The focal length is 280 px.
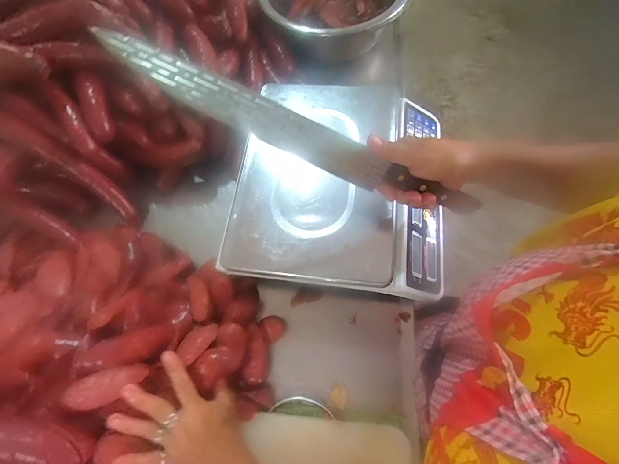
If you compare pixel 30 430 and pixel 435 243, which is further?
pixel 435 243

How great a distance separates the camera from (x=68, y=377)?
31.8cm

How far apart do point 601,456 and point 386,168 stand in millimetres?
254

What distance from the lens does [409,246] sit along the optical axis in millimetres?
378

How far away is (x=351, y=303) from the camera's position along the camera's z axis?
17.10 inches

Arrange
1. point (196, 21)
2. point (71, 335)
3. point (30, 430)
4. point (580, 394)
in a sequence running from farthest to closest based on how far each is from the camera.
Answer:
point (196, 21) > point (71, 335) > point (30, 430) > point (580, 394)

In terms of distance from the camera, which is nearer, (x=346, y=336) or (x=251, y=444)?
(x=251, y=444)

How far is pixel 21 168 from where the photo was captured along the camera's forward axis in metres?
0.435

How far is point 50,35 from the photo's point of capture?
1.328 feet

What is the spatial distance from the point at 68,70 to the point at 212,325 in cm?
42.4

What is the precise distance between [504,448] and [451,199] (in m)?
0.240

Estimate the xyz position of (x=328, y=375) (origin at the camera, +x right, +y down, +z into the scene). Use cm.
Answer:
(2.8, 21.3, 40.7)

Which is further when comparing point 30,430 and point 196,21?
point 196,21

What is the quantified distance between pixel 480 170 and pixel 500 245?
1408mm

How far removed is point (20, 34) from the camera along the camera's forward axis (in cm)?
39.4

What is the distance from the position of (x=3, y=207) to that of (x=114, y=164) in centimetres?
17.3

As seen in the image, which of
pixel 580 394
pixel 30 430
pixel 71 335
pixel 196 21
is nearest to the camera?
pixel 580 394

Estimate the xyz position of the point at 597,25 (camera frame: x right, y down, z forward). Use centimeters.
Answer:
(35.8, -25.7, 34.3)

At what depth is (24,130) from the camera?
16.44 inches

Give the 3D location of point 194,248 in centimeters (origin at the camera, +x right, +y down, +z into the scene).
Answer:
(-20.3, 2.8, 48.8)

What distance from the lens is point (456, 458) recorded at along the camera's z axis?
18.8 centimetres

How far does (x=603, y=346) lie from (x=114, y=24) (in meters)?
0.611

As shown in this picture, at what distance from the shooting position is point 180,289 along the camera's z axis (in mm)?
425
